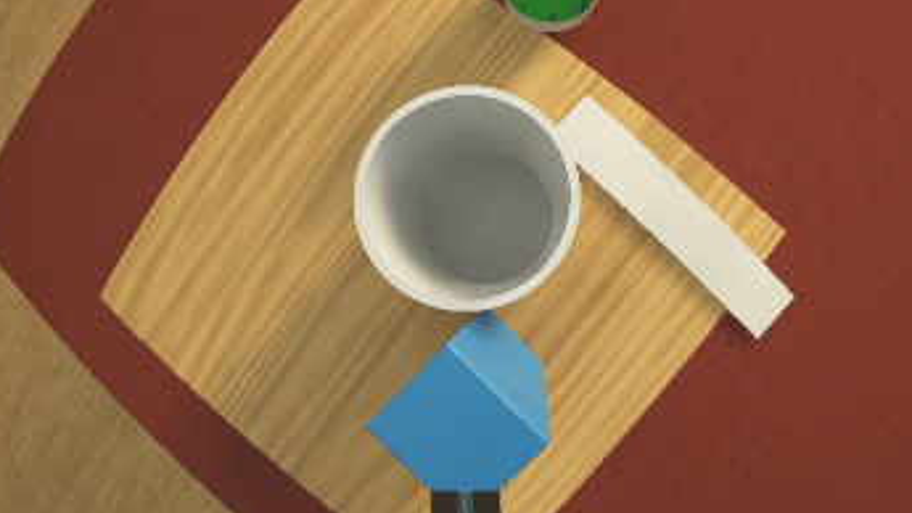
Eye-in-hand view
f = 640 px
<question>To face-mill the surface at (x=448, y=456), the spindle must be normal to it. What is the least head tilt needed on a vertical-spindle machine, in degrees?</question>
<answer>0</answer>
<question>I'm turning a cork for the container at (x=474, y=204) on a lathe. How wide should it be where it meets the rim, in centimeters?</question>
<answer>7.7</answer>
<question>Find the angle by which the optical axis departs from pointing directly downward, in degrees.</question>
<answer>7</answer>
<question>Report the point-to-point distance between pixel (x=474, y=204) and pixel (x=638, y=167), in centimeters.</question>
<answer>8.9</answer>
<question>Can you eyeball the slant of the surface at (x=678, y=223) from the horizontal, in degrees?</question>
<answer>0</answer>
